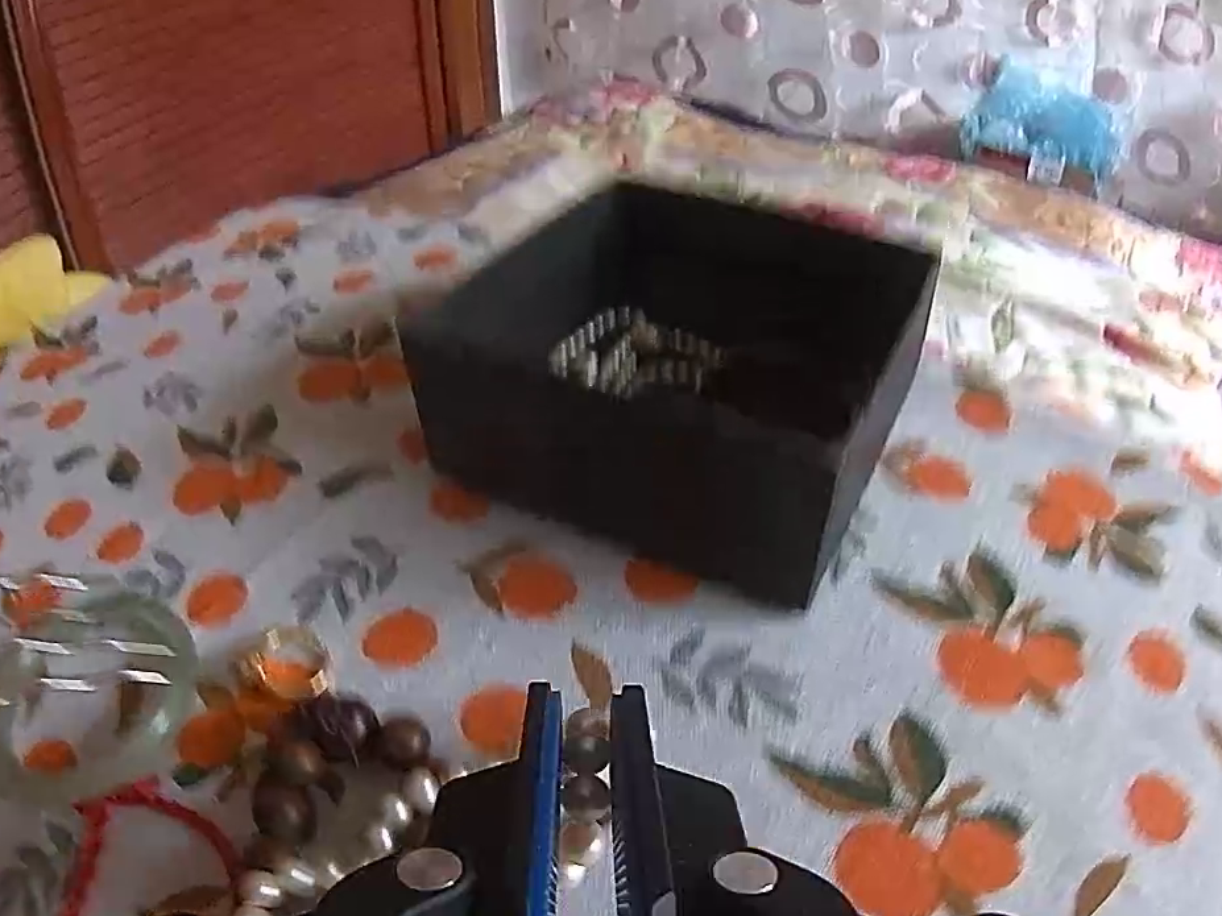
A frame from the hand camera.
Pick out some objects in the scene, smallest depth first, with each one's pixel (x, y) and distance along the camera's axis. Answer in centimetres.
black open box: [761, 505]; 19.0 cm
gold ring: [290, 663]; 20.6 cm
beaded bracelet: [617, 351]; 29.2 cm
blue tissue pack: [1020, 114]; 153.0 cm

